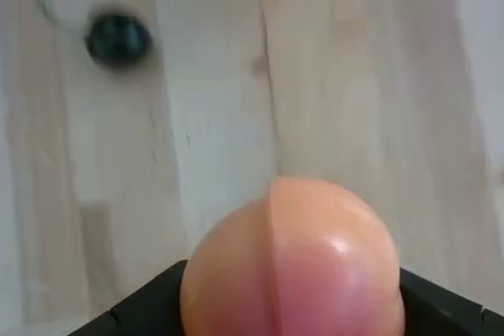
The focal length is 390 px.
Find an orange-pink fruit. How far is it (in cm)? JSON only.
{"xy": [291, 307], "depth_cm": 7.3}
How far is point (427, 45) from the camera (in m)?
0.170
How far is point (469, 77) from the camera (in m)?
0.170
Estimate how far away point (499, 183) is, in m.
0.168
